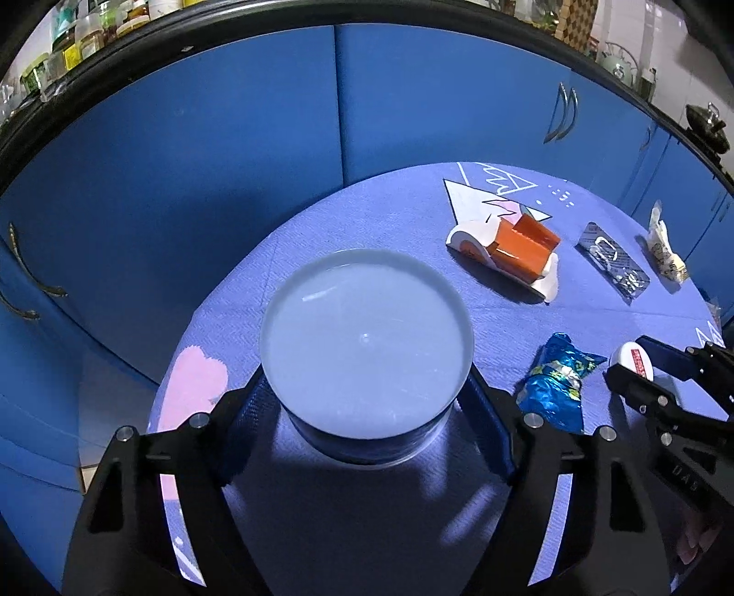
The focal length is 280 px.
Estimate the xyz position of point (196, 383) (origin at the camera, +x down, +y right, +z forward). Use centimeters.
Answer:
(4.7, -9.0, 12.6)

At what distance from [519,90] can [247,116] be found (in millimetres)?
318

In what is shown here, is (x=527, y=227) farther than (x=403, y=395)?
Yes

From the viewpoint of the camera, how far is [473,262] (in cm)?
17.8

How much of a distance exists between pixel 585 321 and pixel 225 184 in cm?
29.9

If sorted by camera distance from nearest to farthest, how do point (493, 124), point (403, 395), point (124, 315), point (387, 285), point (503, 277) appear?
point (403, 395) < point (387, 285) < point (503, 277) < point (124, 315) < point (493, 124)

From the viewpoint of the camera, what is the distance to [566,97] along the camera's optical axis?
0.27 m

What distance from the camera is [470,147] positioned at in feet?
0.97

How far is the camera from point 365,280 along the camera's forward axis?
0.336 ft

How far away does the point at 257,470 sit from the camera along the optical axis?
0.10 m

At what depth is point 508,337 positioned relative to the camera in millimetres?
145

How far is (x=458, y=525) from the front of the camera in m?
0.09

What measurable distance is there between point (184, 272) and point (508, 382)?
0.973ft

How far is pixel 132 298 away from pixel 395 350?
0.30m

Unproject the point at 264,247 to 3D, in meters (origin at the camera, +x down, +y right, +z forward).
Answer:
(-0.032, -0.069, 0.184)

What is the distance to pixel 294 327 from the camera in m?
0.09

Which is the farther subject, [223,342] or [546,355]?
[223,342]

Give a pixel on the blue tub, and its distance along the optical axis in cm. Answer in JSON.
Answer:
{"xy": [367, 349], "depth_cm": 8.7}
